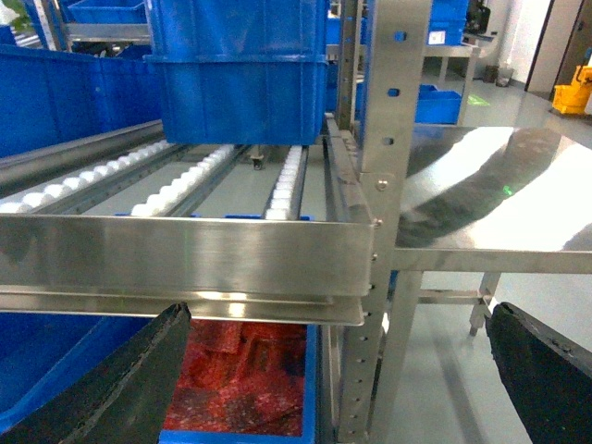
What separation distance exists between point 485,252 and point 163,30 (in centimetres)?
68.2

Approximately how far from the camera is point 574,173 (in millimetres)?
749

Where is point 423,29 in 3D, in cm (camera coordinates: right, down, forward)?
(10.8, -18.0, 33.0)

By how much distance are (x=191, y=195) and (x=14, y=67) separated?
0.353m

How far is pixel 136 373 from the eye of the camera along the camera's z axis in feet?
0.238

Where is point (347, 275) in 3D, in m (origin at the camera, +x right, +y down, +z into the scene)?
(0.037, 0.037, 0.308)

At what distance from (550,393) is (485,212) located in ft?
1.893

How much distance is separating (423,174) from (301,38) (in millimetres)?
345

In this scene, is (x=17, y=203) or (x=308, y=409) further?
(x=308, y=409)

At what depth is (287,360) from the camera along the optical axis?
2.810 ft

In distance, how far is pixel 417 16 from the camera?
32.5 centimetres

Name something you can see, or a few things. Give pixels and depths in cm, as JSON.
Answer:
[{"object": "plain steel table", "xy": [499, 193], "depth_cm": 66.3}]

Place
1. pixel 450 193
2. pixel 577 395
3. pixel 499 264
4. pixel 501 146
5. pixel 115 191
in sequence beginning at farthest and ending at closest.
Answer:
pixel 501 146 > pixel 450 193 > pixel 115 191 > pixel 499 264 > pixel 577 395

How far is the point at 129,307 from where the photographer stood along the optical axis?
1.111 ft

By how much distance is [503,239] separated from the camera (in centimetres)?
52.7

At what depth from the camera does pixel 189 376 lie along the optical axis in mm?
756

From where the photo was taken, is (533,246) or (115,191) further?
(115,191)

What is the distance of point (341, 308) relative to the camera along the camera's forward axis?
342mm
